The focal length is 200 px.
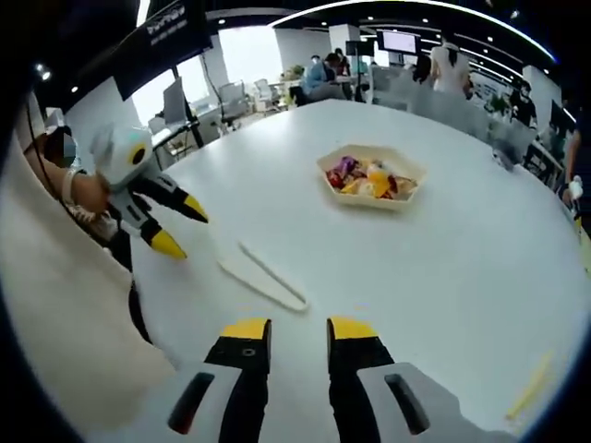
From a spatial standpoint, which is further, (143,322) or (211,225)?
(211,225)

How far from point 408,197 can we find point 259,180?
0.303 meters

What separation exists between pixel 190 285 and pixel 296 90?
2709mm

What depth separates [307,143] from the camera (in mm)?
524

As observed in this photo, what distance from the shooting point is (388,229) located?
27.3 cm

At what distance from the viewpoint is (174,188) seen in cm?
22.8

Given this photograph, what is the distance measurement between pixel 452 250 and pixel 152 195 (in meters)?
0.437

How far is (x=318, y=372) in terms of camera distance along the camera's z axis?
15.8cm

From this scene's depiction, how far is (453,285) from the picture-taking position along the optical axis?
0.190 m

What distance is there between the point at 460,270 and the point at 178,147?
4.257 meters

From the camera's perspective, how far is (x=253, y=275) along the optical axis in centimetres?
25.1

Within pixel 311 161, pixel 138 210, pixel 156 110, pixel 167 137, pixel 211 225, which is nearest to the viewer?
pixel 138 210

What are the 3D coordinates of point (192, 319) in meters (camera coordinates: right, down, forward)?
(-0.142, 0.123, 0.211)

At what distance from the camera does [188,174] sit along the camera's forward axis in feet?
1.698

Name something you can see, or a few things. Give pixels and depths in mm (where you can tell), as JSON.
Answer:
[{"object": "thin yellow strip", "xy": [531, 392]}, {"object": "tray", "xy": [369, 177], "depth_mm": 304}]

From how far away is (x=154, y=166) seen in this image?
0.212 m

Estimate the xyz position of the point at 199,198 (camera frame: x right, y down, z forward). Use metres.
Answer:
(-0.232, -0.066, 0.407)

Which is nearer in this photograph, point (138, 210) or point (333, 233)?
point (138, 210)
